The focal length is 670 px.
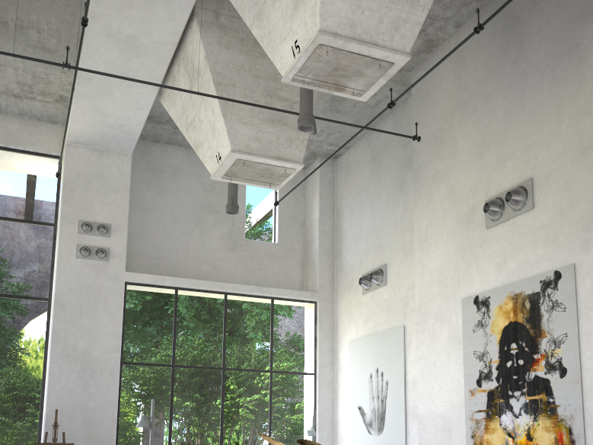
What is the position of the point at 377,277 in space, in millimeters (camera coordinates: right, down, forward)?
(1713, 1162, 14083)

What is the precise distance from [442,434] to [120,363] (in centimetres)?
692

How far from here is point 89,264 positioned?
14108 millimetres

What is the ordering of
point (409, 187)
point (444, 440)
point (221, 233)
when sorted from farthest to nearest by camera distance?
point (221, 233), point (409, 187), point (444, 440)

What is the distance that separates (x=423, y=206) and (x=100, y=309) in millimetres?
6926

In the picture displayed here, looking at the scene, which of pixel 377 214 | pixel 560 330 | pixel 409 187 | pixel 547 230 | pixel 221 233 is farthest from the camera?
pixel 221 233

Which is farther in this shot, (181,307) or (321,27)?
(181,307)

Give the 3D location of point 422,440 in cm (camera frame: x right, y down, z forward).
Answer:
(217, 371, 1110)

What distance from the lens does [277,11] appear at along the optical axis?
28.1 feet

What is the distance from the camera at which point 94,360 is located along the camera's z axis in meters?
13.5

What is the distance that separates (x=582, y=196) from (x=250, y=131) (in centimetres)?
482

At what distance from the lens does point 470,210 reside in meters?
11.0

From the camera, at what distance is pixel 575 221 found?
8.82 m

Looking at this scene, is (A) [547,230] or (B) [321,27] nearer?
(B) [321,27]

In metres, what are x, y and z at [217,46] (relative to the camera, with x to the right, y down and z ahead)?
(-1.21, -2.63, 10.74)

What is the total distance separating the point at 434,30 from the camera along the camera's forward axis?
12.2m

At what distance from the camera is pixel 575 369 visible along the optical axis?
8308mm

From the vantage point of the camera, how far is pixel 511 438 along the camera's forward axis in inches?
358

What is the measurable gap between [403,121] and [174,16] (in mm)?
5591

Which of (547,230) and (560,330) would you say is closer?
(560,330)

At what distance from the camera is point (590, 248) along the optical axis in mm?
8501

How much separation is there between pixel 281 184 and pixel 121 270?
485 cm

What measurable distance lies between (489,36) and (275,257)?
752cm
